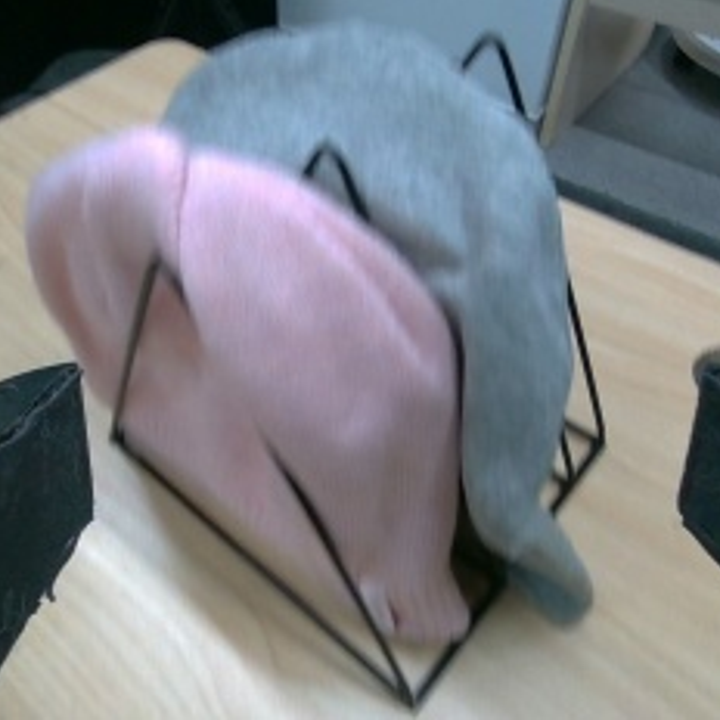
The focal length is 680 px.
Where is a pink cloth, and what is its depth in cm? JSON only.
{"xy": [299, 364], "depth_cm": 17.1}
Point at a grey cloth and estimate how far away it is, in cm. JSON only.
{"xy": [349, 85], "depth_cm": 22.0}
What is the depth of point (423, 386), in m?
0.18
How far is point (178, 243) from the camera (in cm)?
15.7
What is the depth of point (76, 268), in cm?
20.9
